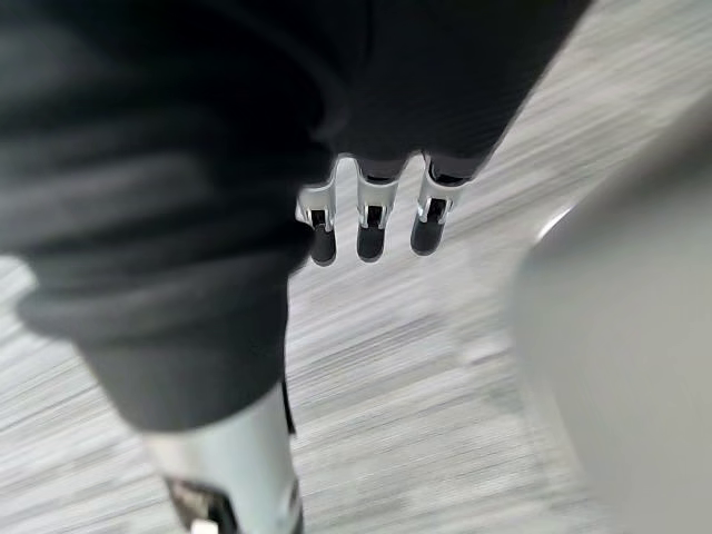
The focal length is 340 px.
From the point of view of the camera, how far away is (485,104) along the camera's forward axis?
73 millimetres

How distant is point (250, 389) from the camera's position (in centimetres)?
6.4

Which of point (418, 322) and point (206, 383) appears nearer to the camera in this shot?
point (206, 383)

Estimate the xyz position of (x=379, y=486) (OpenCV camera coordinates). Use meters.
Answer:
(0.053, 0.343, 0.561)

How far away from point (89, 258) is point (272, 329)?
0.03 meters

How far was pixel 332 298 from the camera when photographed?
0.66 meters

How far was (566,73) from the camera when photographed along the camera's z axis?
589mm

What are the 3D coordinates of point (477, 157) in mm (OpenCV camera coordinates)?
(38, -36, 99)

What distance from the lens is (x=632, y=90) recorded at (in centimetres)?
55.6

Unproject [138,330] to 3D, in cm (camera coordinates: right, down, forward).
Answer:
(-3.4, 0.8, 5.4)

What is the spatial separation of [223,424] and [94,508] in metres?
0.98

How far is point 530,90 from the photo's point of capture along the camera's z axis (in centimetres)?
7.3

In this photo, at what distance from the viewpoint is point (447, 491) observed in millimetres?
529

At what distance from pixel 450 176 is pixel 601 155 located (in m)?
0.60

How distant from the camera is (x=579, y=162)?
56.5 cm

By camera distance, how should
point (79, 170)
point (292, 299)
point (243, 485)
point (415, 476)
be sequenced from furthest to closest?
1. point (292, 299)
2. point (415, 476)
3. point (243, 485)
4. point (79, 170)

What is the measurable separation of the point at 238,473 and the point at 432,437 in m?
0.56

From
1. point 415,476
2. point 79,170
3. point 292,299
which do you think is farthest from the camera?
point 292,299

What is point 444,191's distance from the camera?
14.4 cm

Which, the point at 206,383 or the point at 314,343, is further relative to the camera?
the point at 314,343

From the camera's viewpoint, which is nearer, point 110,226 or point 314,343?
point 110,226

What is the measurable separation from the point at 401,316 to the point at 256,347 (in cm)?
56.3

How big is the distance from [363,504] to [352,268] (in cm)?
40.7
